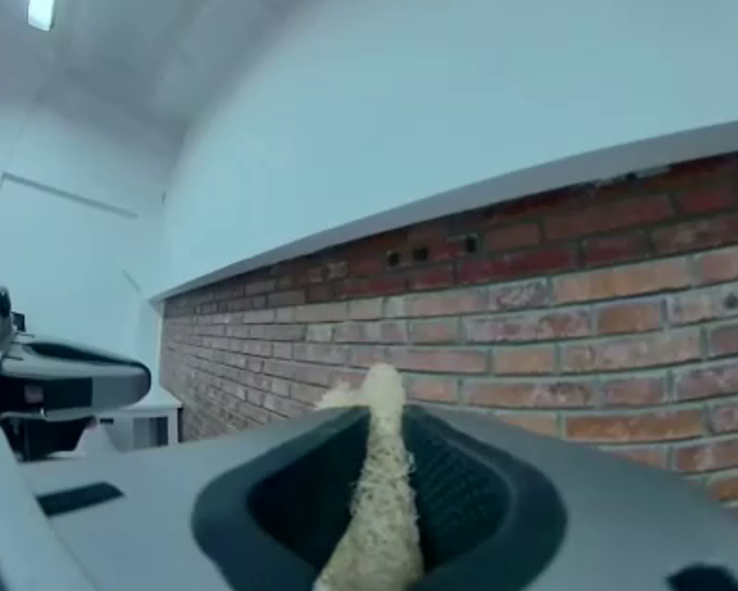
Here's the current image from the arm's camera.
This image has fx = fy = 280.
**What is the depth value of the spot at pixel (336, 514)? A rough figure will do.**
Somewhere near 4 inches.

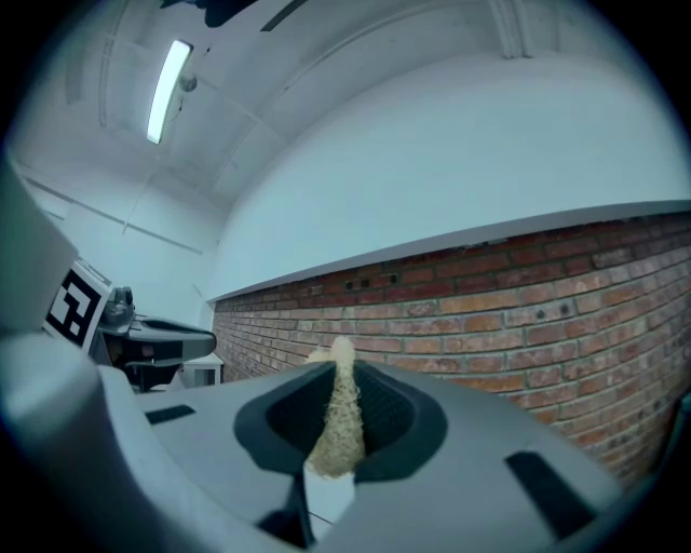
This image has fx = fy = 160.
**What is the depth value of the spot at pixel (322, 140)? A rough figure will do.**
Somewhere near 38 inches.

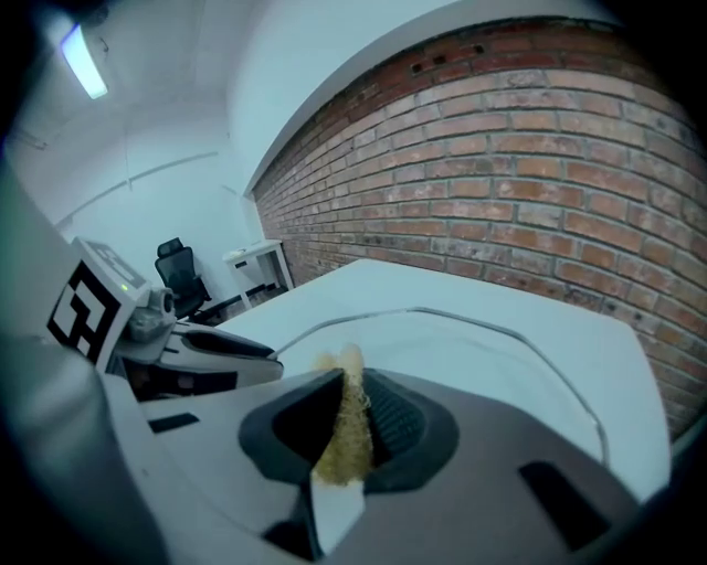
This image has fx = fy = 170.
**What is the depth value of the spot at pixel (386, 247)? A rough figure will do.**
Somewhere near 26 inches.

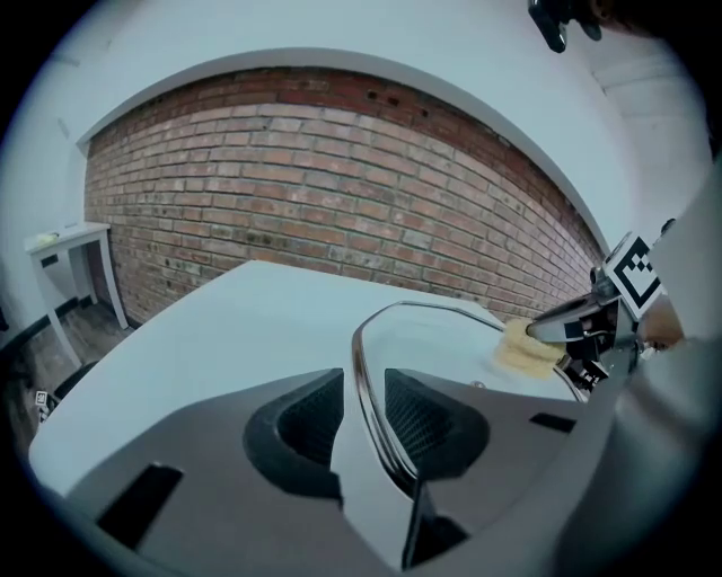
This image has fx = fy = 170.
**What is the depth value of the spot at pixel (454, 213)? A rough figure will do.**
Somewhere near 22 inches.

